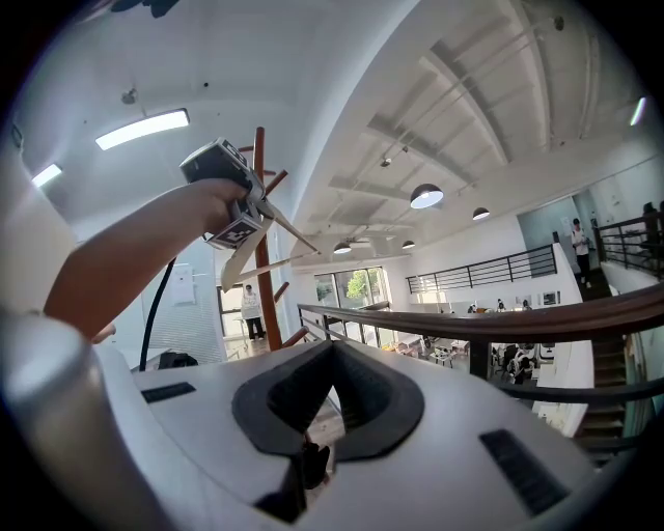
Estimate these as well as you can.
distance from camera to the spot at pixel (x=310, y=274) (m)? Answer in JSON.
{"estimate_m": 5.84}
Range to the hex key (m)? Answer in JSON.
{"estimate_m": null}
So how far away from us is the spot at pixel (x=364, y=187) in this picture (m)? Answer in JSON.
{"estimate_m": 3.75}
